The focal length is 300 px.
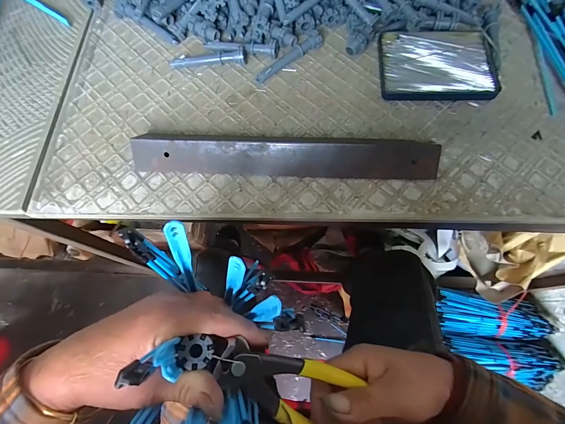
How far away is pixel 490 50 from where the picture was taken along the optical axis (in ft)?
1.175

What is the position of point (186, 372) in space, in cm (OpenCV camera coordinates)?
(-6.0, 10.0, 18.9)

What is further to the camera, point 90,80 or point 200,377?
point 90,80

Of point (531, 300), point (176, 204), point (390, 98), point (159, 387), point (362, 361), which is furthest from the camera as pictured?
point (531, 300)

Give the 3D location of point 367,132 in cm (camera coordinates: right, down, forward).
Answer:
(9.5, -8.9, 33.7)

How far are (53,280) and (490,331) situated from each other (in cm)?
135.6

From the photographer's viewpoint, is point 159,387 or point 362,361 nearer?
point 159,387

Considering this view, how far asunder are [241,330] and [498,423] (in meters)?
0.205

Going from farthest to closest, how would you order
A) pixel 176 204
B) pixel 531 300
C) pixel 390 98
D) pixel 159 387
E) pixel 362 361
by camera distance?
1. pixel 531 300
2. pixel 390 98
3. pixel 176 204
4. pixel 362 361
5. pixel 159 387

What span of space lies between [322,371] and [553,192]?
29.0 cm

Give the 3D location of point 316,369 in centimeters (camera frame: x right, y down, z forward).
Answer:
(2.5, 11.5, 22.1)

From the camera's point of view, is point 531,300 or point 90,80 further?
point 531,300

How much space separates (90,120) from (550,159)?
512mm

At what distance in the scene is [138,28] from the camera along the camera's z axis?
404mm

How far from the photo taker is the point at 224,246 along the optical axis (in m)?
0.964

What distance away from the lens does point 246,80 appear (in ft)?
1.211

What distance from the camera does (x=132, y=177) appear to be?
32.9 cm

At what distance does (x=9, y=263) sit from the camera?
0.940 meters

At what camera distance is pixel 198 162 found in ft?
1.053

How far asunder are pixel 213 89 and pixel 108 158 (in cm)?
14.5

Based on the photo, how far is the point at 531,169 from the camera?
313 millimetres

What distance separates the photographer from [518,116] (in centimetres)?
33.4

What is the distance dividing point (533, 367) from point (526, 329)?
88 mm
